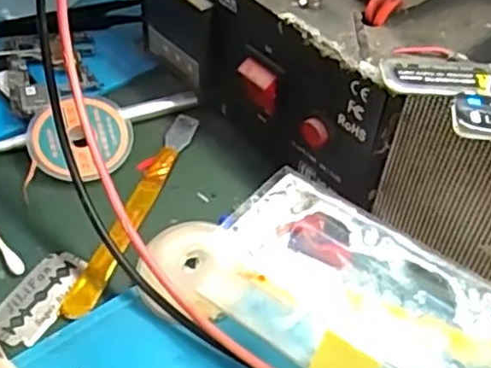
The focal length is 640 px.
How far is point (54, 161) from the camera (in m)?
0.296
